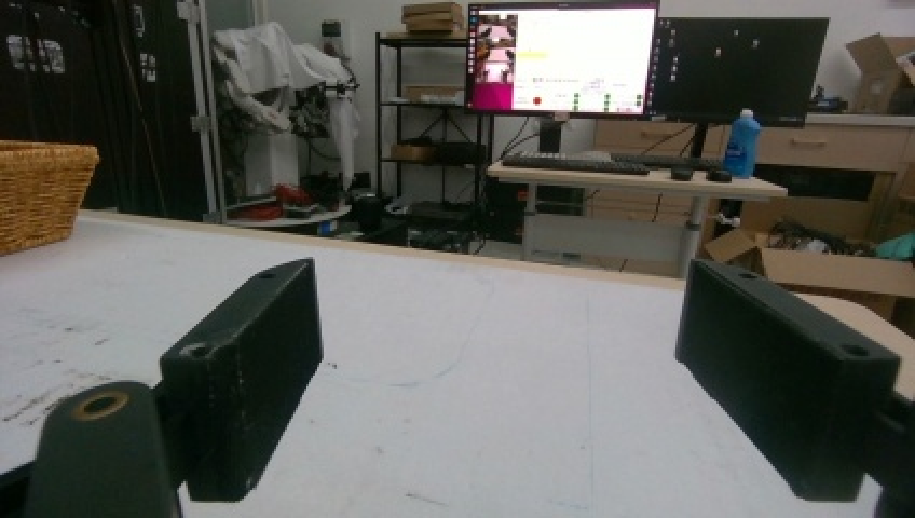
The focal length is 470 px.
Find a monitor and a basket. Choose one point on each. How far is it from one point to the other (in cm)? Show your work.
Monitor: pixel (557, 52), depth ≈ 151.4 cm
Basket: pixel (46, 169), depth ≈ 40.1 cm
Offset in the image plane ≈ 89.9 cm
Depth offset = 151.4 − 40.1 = 111.3 cm
Total distance = √(offset in the image plane² + depth offset²) = √(89.9² + 111.3²) = 143.1 cm
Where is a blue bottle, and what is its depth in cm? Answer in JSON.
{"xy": [745, 128], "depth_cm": 132.0}
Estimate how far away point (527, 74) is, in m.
1.557
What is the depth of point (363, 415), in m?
0.212
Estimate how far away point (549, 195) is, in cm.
255.3
